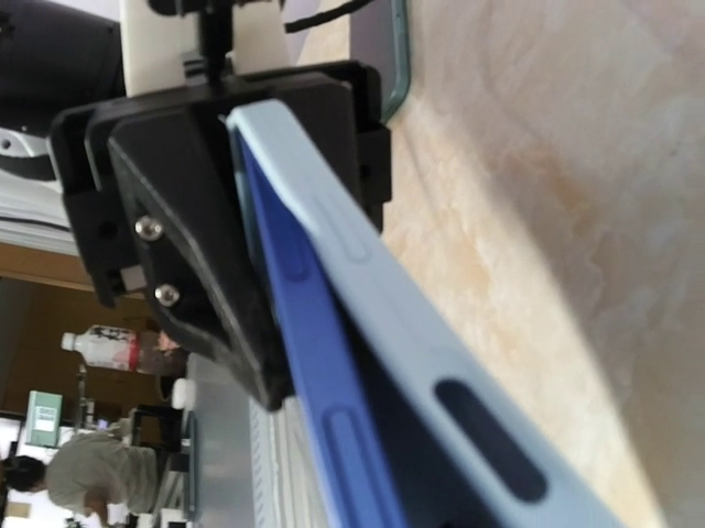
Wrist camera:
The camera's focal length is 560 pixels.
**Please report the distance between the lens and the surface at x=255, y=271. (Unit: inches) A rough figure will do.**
4 inches.

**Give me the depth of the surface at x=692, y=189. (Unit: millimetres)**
127 millimetres.

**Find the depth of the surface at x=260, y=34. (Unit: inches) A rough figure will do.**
7 inches.

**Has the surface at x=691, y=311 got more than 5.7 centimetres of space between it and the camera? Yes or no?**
Yes.

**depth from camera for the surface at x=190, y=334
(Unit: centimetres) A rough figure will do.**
14 centimetres.

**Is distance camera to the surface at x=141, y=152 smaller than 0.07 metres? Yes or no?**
No.

